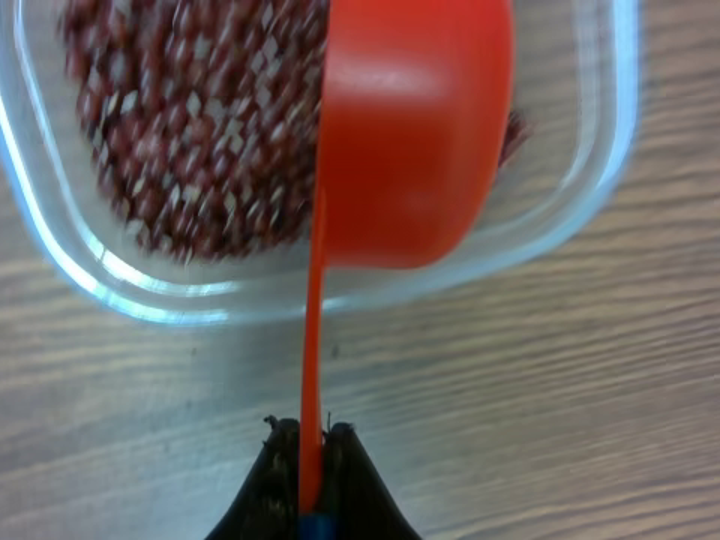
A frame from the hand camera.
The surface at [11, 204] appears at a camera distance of 6.9 in.
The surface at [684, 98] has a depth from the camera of 8.4 in.
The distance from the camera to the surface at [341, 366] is 8.4 in.
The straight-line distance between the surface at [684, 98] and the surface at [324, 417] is 8.1 in.
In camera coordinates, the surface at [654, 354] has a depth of 9.4 in.
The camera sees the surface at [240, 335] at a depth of 8.0 in.
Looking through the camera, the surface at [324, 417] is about 8.6 in away.
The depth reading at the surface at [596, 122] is 8.2 in.
